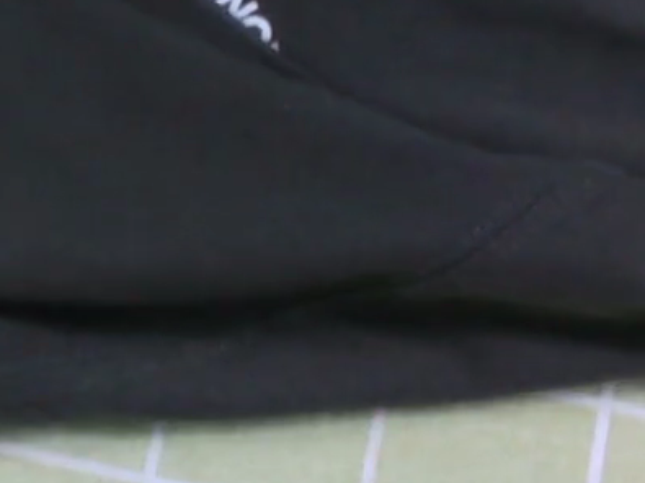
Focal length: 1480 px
[request] Tell me how far into the scene point (420, 141) sits, measured from the camera. (in mm)
[reply] 368
[request] What's the distance from my viewpoint to point (418, 429) (mm)?
[reply] 347
[request] Depth estimate for point (191, 75), please. (in mm)
[reply] 366
[request] Find the distance between point (441, 395) and point (191, 389). (in mm)
[reply] 58
[request] How far from the camera would you say point (397, 44) is (mm)?
[reply] 374
[request] From where this photo was taken, how far away is point (441, 395) (mm)?
[reply] 350
[request] Looking at this photo, what's the depth of point (185, 221) (mm)?
[reply] 353
[request] Report the depth value at point (191, 389). (in mm)
[reply] 343
